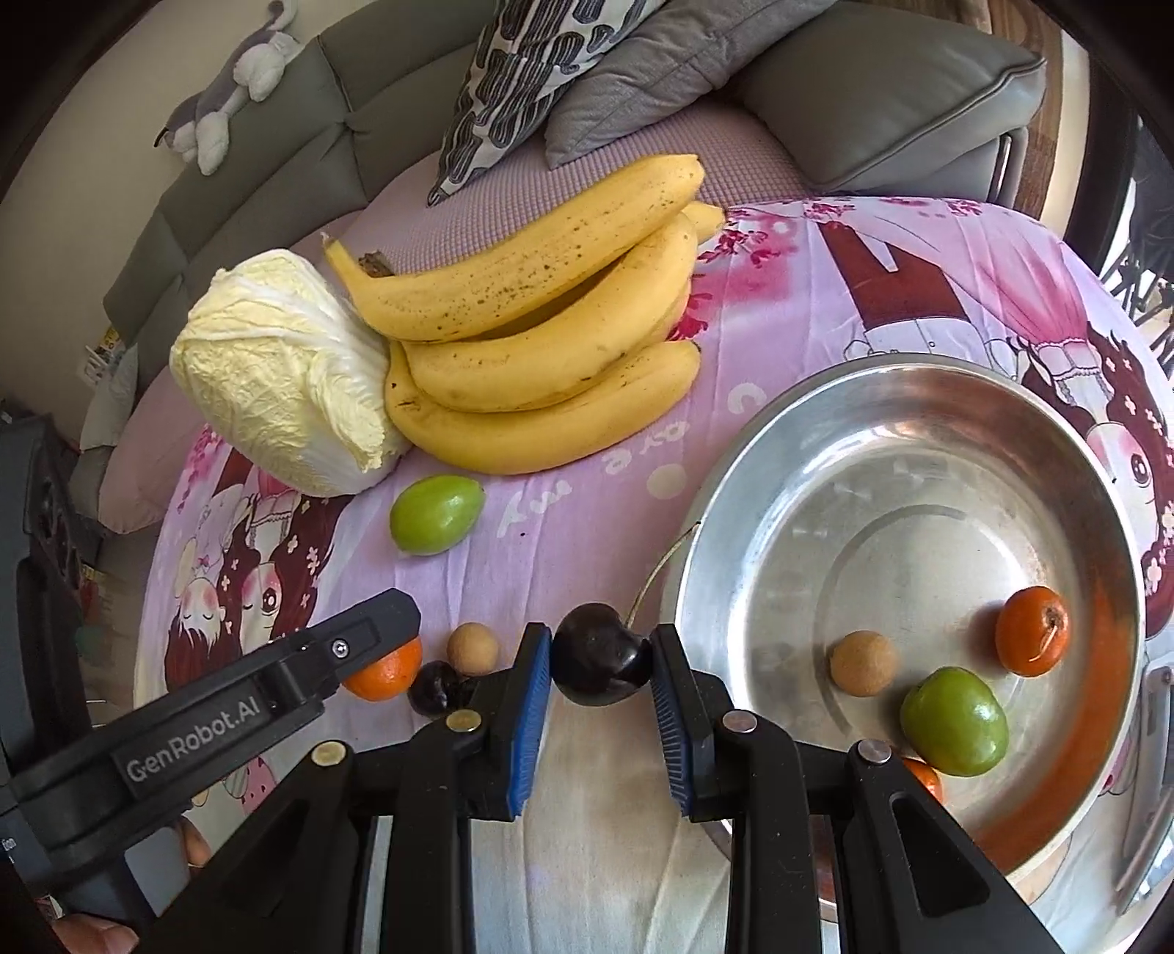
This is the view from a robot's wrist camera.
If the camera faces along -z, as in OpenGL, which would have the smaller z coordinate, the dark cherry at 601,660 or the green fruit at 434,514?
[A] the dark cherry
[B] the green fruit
[B] the green fruit
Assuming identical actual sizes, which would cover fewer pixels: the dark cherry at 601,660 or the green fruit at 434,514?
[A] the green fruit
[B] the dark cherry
[A] the green fruit
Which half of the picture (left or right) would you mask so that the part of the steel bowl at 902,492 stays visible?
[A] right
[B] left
[B] left
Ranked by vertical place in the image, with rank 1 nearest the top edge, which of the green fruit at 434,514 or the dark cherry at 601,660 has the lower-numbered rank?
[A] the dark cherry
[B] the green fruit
[B] the green fruit
